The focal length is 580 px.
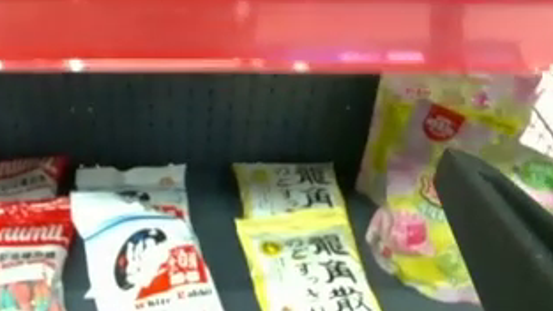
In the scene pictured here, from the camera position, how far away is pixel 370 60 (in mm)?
320

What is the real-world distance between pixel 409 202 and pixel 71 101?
39.4 centimetres

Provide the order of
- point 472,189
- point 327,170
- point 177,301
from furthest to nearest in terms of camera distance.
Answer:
point 327,170, point 177,301, point 472,189

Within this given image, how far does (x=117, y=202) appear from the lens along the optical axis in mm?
605

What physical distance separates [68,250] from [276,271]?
0.762ft

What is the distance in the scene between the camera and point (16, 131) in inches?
26.64

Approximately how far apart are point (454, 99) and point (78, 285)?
458mm

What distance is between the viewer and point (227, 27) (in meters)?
0.299

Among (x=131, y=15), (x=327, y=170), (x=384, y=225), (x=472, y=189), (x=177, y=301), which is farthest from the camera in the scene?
(x=327, y=170)

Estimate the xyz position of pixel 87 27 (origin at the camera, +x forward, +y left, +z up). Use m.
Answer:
(0.285, 0.095, 0.064)

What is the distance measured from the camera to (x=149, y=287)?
570mm

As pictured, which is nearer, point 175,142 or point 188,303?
point 188,303

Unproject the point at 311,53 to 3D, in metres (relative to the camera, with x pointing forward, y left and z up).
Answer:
(0.313, -0.017, 0.052)

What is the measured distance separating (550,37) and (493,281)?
25.8cm

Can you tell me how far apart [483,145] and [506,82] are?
106 millimetres

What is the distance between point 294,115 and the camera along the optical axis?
72.7cm

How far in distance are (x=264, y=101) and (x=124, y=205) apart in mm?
212

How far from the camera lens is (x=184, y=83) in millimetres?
671

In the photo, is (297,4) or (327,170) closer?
(297,4)

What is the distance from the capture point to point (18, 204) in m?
0.623

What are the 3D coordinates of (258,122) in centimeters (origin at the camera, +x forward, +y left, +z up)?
(72.5, 2.4, 3.9)

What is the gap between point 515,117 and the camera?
69.8 centimetres
